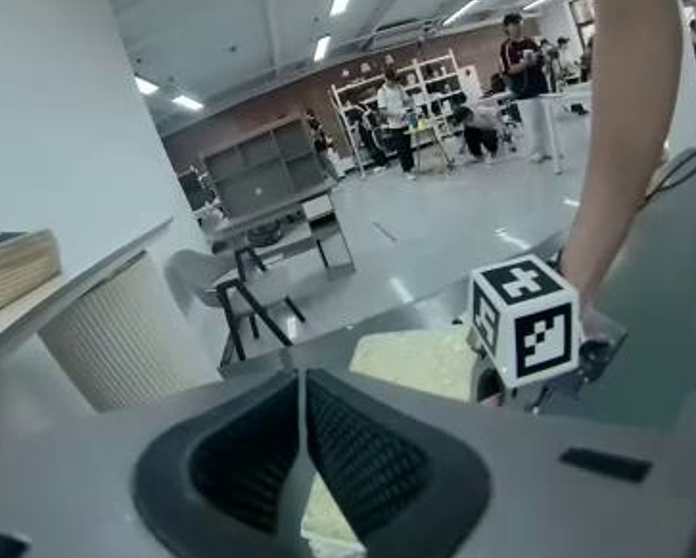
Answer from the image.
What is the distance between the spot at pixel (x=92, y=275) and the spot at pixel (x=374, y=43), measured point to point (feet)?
Approx. 17.1 ft
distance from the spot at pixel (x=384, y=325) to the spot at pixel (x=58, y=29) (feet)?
Approx. 6.8 ft
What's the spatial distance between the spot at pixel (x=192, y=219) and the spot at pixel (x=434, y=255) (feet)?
Approx. 6.0 ft
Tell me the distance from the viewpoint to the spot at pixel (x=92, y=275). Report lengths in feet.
Approx. 1.0 ft
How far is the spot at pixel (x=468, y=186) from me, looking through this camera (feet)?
Approx. 10.4 ft
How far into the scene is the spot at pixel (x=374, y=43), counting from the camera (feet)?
Approx. 12.4 ft
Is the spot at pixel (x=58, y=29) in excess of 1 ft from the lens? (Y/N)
Y
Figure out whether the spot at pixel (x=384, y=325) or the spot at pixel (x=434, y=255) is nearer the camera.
The spot at pixel (x=384, y=325)
